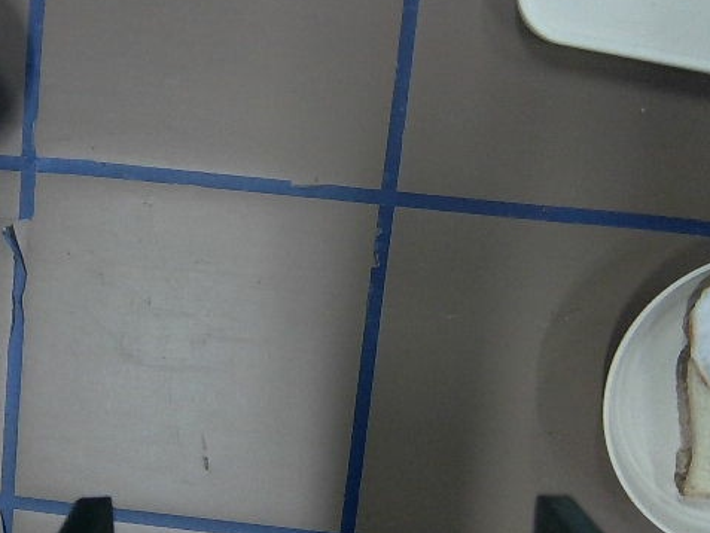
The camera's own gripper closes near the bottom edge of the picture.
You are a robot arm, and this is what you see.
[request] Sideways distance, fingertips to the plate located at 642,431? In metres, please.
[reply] Roughly 0.234 metres to the right for the plate located at 642,431.
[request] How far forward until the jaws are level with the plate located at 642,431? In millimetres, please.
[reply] Still 288 millimetres.
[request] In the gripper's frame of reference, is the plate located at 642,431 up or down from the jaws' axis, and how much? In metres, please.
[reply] For the arm to point straight at the plate located at 642,431, its up/down shift in gripper coordinates is 0.084 metres down.
